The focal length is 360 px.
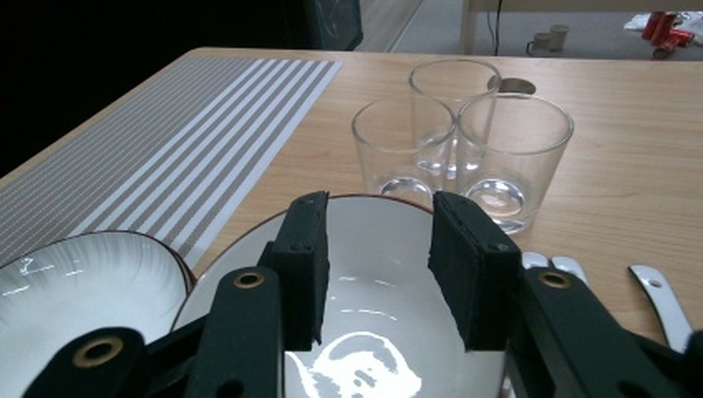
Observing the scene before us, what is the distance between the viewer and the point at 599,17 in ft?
6.818

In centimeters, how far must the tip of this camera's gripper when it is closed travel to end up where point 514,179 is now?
16.0

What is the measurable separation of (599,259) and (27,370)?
15.55 inches

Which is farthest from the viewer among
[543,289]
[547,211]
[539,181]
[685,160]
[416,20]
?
[416,20]

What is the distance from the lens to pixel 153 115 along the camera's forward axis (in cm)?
49.0

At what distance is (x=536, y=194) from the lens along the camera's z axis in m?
0.250

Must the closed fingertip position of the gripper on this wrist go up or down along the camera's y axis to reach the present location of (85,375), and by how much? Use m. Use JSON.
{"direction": "down", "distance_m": 0.016}

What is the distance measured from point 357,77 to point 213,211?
0.277 m

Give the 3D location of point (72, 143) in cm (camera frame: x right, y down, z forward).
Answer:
(-36.1, -7.4, 46.5)

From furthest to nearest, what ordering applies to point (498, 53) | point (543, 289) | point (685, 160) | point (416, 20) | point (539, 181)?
point (416, 20)
point (498, 53)
point (685, 160)
point (539, 181)
point (543, 289)

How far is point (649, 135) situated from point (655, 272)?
174 mm

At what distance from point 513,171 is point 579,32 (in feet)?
7.516

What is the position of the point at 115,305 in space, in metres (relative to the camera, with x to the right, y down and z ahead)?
(-0.169, 0.076, 0.258)

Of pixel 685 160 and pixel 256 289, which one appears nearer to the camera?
pixel 256 289

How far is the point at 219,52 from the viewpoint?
62.5cm

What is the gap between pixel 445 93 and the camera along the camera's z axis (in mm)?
324

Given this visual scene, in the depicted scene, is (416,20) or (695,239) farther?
(416,20)

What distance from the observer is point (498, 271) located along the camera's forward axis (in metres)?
0.072

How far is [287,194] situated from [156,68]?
1249mm

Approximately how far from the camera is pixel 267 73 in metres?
0.536

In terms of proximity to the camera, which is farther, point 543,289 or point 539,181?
point 539,181

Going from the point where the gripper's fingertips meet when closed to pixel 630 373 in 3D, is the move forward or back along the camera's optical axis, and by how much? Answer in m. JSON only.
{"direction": "back", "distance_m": 0.064}

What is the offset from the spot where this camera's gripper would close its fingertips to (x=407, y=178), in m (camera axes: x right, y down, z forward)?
(0.031, -0.023, 0.138)

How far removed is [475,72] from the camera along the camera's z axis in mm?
310

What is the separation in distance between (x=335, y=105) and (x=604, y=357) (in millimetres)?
424

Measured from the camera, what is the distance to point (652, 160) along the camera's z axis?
315mm

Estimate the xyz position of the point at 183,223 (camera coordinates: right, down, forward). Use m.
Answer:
(-0.153, 0.021, 0.331)
